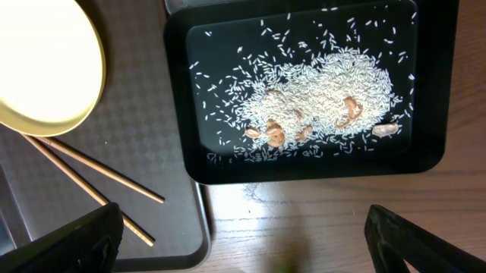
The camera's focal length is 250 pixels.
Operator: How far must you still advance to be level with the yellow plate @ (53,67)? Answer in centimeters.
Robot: That'd be 23.6 cm.
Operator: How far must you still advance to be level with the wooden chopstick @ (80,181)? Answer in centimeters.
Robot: That'd be 20.9 cm.
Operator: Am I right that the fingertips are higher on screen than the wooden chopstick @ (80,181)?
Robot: No.
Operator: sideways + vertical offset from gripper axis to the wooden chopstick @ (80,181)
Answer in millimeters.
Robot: Move 225 mm left and 128 mm down.
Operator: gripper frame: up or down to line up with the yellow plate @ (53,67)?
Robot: Move up.
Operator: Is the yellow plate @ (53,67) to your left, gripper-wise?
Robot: yes
